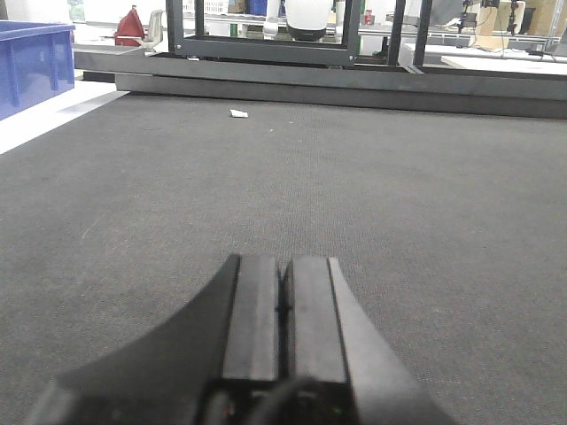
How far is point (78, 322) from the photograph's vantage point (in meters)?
0.301

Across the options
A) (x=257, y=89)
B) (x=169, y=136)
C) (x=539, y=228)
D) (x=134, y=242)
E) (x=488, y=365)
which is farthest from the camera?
(x=257, y=89)

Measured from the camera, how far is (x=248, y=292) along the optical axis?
9.7 cm

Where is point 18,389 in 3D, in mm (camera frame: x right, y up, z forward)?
(-145, -112, 249)

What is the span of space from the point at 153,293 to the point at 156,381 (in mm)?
284

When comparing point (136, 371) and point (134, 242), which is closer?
point (136, 371)

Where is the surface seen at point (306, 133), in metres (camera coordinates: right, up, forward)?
(0.056, 0.103, 0.761)

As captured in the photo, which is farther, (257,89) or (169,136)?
(257,89)

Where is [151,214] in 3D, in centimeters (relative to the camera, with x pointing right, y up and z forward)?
(-12.8, -2.3, 45.4)

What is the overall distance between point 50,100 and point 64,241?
724 millimetres

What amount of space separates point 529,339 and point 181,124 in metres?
0.623

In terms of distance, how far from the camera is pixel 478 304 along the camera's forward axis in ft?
1.135

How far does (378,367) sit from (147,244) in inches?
13.75

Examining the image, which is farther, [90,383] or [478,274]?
[478,274]

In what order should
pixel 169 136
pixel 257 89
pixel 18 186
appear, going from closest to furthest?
pixel 18 186
pixel 169 136
pixel 257 89

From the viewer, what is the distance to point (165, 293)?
1.096ft

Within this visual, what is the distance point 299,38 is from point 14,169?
6.588 ft

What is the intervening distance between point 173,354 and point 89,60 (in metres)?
1.036

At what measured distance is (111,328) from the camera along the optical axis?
0.297m

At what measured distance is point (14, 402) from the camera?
0.241m

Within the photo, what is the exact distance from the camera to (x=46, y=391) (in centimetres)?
17.6

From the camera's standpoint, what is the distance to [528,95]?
3.037 feet

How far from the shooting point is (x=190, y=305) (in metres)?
0.096
